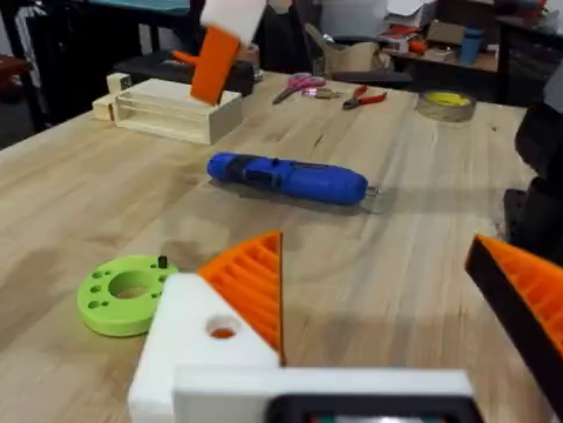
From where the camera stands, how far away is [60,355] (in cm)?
33.3

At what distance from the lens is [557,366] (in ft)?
0.517

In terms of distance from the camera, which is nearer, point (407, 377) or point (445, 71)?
point (407, 377)

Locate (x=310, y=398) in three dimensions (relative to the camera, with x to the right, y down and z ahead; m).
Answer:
(0.007, 0.043, 0.098)

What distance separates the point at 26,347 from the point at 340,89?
0.769 m

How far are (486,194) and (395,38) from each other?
5.337ft

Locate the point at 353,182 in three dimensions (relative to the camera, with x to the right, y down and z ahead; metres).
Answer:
(0.085, -0.034, 0.504)

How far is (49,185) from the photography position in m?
0.552

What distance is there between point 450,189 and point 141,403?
1.774 feet

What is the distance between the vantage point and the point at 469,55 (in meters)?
2.041

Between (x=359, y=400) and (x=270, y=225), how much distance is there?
0.398 metres

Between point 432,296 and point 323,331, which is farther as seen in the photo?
point 432,296

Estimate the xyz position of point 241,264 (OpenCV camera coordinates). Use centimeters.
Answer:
(-1.6, 2.1, 17.1)

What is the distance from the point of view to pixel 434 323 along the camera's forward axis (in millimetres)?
377

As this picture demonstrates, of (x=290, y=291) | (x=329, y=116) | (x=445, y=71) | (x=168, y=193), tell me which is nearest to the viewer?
(x=290, y=291)

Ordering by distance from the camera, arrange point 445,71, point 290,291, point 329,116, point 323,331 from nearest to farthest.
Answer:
point 323,331 → point 290,291 → point 329,116 → point 445,71

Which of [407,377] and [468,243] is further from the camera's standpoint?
[468,243]

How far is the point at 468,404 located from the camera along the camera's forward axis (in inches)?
4.20

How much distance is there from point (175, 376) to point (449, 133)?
735 mm

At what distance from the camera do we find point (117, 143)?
2.187ft

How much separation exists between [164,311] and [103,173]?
1.638ft

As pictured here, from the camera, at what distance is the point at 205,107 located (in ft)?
2.203

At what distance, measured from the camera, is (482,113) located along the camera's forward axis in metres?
0.827
